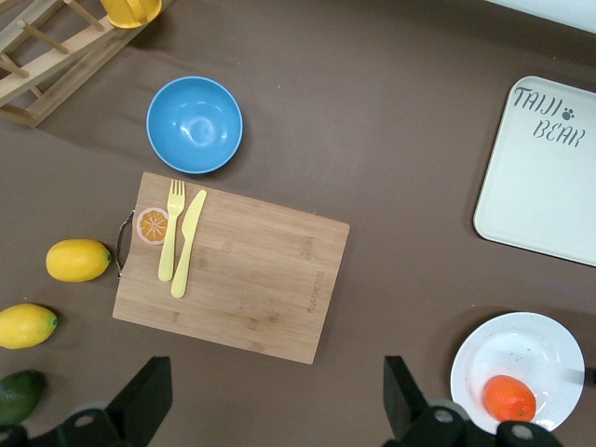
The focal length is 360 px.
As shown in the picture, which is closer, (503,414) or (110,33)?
(110,33)

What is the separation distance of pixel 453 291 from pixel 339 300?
0.190 m

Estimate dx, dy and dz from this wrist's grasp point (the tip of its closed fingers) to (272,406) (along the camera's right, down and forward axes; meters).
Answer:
(-0.038, 0.237, 0.435)

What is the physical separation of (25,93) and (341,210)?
51.2cm

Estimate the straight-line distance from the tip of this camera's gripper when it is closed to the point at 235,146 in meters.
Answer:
0.402

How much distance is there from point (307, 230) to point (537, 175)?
0.387m

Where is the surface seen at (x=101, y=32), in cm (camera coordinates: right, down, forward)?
(-27.3, -26.8, 49.0)

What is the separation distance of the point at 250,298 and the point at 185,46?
40.1cm

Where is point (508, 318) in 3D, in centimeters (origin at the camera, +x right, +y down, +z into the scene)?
(33.9, 15.0, 58.5)

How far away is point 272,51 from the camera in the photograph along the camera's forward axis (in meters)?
0.551

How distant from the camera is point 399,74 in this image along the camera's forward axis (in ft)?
1.842

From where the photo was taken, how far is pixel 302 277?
0.573 metres

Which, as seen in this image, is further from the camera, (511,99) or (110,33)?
(511,99)

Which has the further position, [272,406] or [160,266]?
[272,406]

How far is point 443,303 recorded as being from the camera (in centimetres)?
59.8

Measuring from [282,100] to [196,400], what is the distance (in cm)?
50.6

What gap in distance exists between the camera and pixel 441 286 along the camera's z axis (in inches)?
23.43

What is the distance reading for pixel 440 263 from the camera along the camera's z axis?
1.941 feet

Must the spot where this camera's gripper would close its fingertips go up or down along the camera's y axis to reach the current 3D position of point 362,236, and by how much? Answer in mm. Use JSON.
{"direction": "up", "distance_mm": 48}

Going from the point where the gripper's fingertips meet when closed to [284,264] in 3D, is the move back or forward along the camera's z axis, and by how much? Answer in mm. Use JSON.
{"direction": "forward", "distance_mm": 406}

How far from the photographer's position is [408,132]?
1.871ft

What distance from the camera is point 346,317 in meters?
0.592

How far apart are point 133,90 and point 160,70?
5.2 centimetres

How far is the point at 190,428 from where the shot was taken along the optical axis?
1.957 ft

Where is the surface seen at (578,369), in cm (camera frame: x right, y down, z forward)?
(46.5, 23.7, 59.9)
